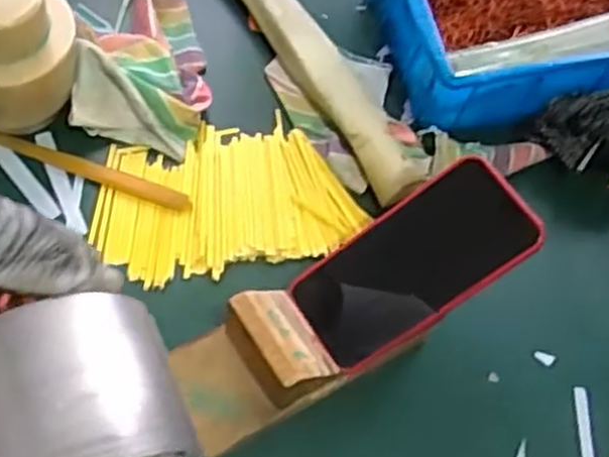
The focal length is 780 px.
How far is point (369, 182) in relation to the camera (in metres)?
0.672

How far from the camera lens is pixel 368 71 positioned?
0.749 meters

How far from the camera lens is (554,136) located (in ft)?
2.360

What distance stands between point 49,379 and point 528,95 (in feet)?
1.544

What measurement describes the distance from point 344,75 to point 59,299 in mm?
379

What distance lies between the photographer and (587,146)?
69.8 centimetres

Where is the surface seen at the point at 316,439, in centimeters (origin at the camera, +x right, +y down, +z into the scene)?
(0.6, 14.9, 56.0)

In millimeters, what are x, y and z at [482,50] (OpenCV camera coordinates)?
(138, -143, 690)

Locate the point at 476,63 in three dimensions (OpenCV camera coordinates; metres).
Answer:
(0.133, -0.132, 0.686)

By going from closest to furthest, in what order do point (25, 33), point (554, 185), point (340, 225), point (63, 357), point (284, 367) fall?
point (63, 357) < point (284, 367) < point (25, 33) < point (340, 225) < point (554, 185)

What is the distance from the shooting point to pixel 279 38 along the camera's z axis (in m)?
0.718

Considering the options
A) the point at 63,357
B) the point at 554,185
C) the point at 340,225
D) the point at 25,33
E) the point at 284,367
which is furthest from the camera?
the point at 554,185

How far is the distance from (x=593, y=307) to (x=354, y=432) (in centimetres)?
22.2

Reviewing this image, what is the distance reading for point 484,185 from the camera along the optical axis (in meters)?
0.675

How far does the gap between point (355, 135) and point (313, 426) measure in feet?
0.799

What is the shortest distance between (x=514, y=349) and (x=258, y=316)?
0.210 meters

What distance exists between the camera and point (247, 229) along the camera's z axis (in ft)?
2.060

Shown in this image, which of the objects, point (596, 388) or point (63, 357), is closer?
point (63, 357)

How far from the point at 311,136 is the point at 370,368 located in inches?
8.56

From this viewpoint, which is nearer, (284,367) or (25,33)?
(284,367)

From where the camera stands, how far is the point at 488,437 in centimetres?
59.1

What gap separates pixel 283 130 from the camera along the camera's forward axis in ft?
2.275

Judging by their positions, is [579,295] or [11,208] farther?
[579,295]
